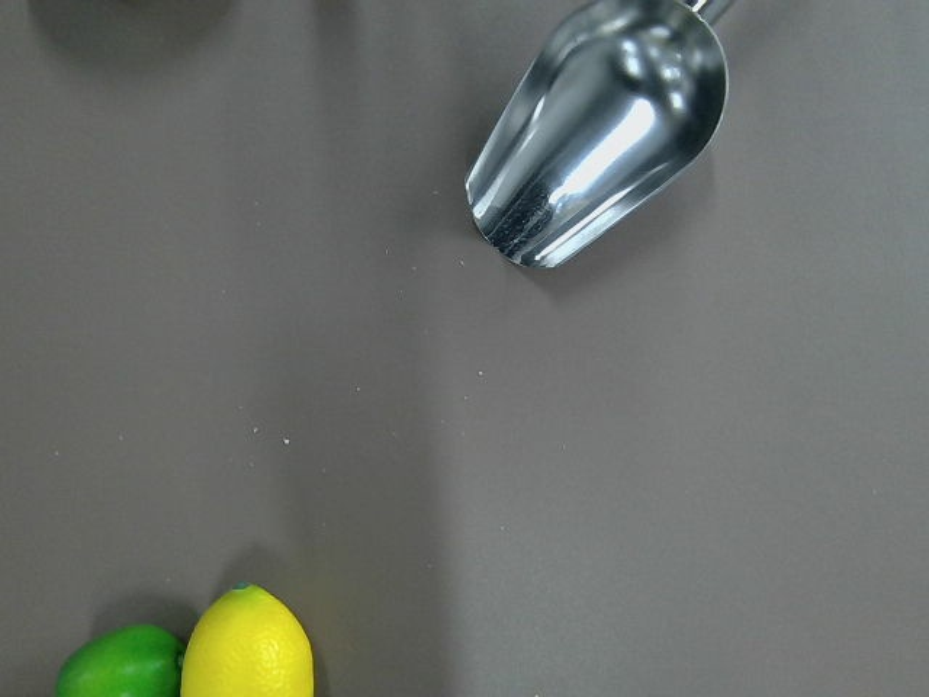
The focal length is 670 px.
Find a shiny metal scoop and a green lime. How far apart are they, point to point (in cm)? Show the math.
Shiny metal scoop: at (603, 124), depth ≈ 34.9 cm
Green lime: at (121, 659), depth ≈ 35.1 cm
Gap in the image plane ≈ 37.7 cm
Depth gap = 35.1 - 34.9 = 0.2 cm
Distance = sqrt(gap in the image plane^2 + depth gap^2) = sqrt(37.7^2 + 0.2^2) = 37.7 cm
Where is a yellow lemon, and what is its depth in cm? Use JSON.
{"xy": [247, 645], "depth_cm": 33.4}
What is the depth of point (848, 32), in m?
0.364
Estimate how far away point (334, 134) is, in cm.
38.9
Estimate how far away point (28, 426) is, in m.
0.401
